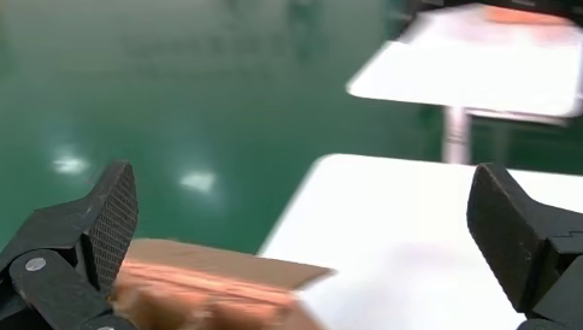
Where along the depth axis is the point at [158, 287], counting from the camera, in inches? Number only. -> 19.7
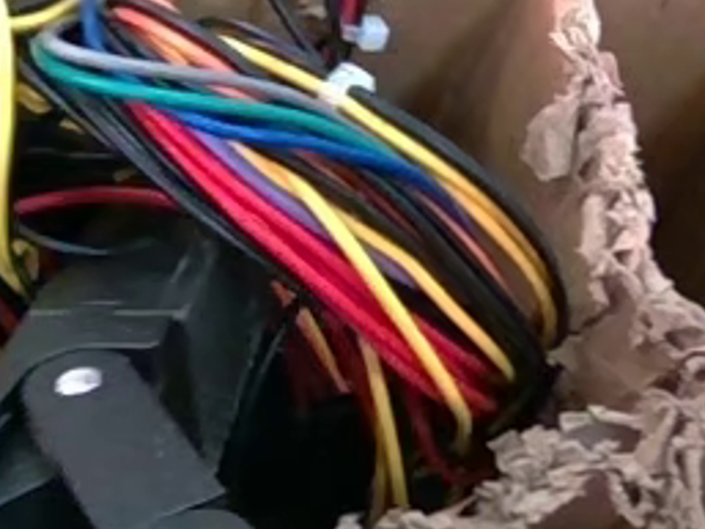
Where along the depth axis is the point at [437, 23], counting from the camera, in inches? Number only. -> 7.7
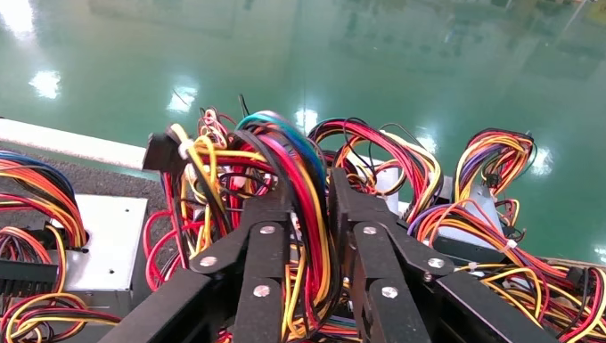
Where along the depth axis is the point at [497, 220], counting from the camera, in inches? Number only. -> 14.3
